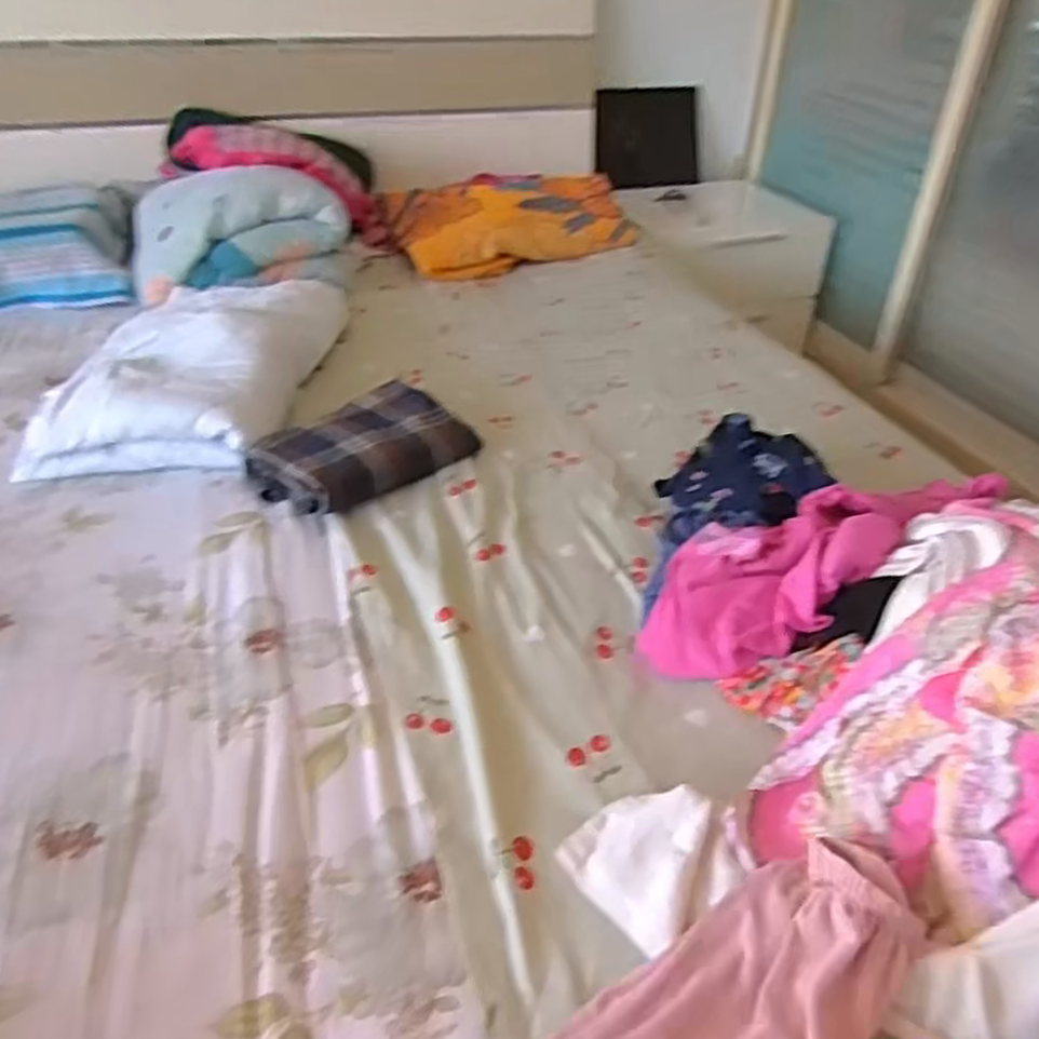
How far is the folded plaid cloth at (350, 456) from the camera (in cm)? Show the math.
Endpoints: (258, 497), (449, 410)
Actual size ≈ 27.0 cm
Size in the image = √((449 − 258)² + (497 − 410)²) = 210 px
Focal length ≈ 850 px
Depth = focal length × actual size / size in the image = 850 × 27.0 / 210 = 109.3 cm
